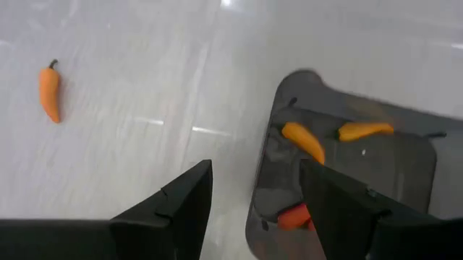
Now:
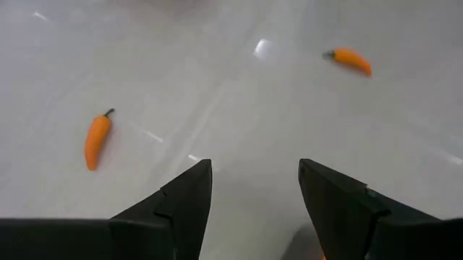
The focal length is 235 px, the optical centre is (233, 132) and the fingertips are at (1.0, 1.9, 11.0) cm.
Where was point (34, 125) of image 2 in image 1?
out of view
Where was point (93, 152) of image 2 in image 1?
[52, 105]
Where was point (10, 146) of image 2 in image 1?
out of view
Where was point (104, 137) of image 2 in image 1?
[57, 90]
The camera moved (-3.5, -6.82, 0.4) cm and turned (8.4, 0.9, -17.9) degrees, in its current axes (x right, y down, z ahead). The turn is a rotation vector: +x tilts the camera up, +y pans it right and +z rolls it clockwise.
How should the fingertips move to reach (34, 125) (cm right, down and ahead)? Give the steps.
Match in image 1: out of view, so can't triangulate
Depth ≈ 23.9 cm
Right of the camera ≈ -20.5 cm
Down from the camera ≈ -0.8 cm
Offset = (right, down, depth) - fingertips = (-20.5, -0.8, 23.9) - (1.0, 1.9, 11.0) = (-21.5, -2.7, 12.9) cm
Is that point where the fingertips would close? no
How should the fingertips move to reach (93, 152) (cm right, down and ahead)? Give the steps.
Match in image 1: (52, 105)
Lens distortion: small
Corrected for the turn = (52, 105) rotated by (-8.4, -0.9, 17.9) degrees = (62, 85)
Disparity in y = 85 - 152 = -67 px
Pixels from centre = 85 - 132 = -47 px
Depth = (focal length × move down - pixels from centre × move ahead) / disparity = (235 × (-6.82) - (-47) × 0.4) / (-67) = (-1602.7 - (-18.8)) / (-67) = -1583.9 / (-67) = 23.6 cm
Right of the camera = (x - centre x) × depth / focal length = (93 - 233) × 23.6 / 235 = -14.1 cm
Down from the camera = (y - centre y) × depth / focal length = (152 - 132) × 23.6 / 235 = 2.0 cm
Offset = (right, down, depth) - fingertips = (-14.1, 2.0, 23.6) - (1.0, 1.9, 11.0) = (-15.1, 0.1, 12.6) cm
Is that point where the fingertips would close? no
